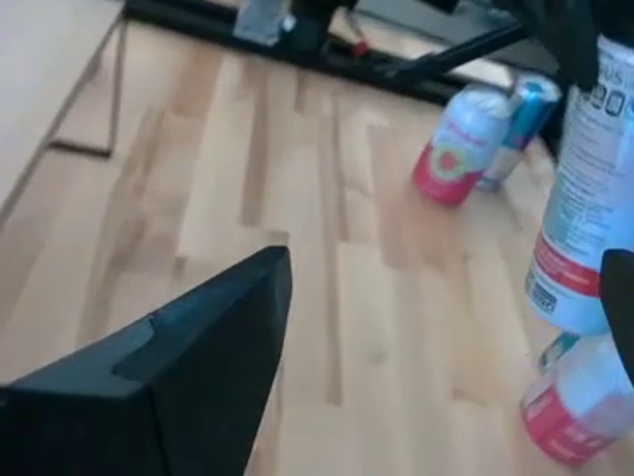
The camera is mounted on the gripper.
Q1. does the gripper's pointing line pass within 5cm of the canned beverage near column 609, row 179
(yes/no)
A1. No

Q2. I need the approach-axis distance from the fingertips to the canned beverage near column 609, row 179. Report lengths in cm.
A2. 14.4cm

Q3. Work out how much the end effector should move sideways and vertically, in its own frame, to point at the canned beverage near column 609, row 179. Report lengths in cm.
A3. 8.8cm to the right and 3.3cm down

